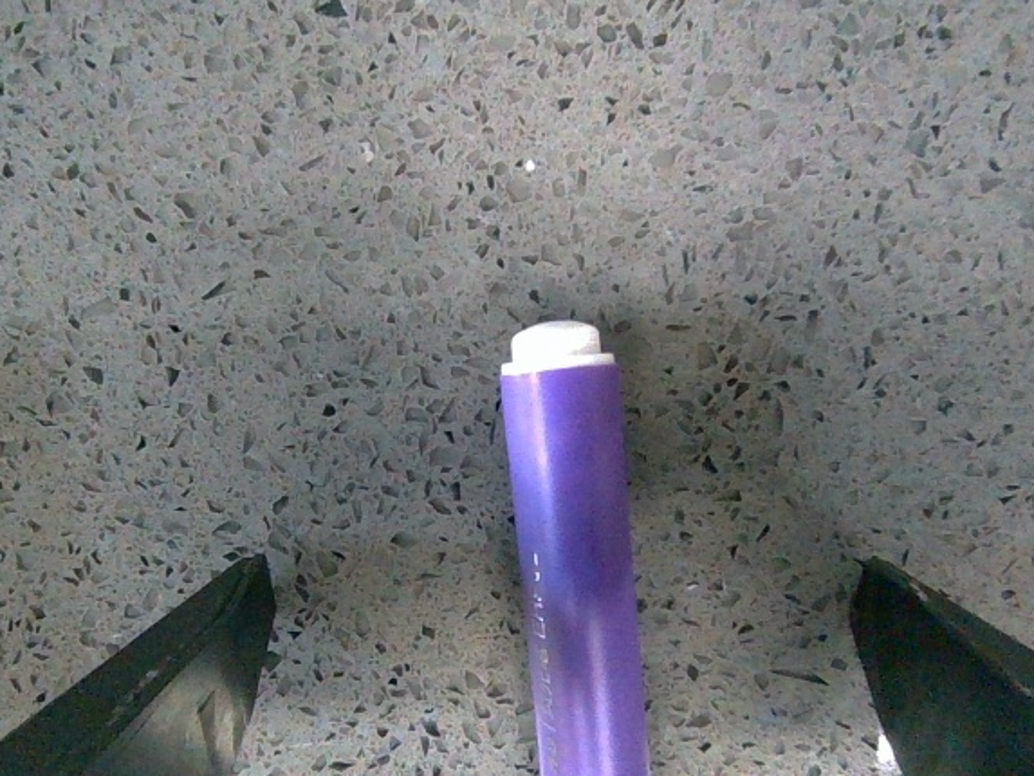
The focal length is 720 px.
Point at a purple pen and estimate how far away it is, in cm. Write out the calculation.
Position in the image: (560, 381)
Edge pixels: (526, 595), (634, 587)
Size in pixels = sqrt((634 - 526)^2 + (595 - 587)^2) = 108 px
True size: about 1.4 cm
Distance from the camera = focal length * true size / size in pixels = 720 * 1.4 / 108 = 9.3 cm
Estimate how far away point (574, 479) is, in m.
0.090
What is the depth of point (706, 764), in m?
0.103
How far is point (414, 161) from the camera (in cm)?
9.9
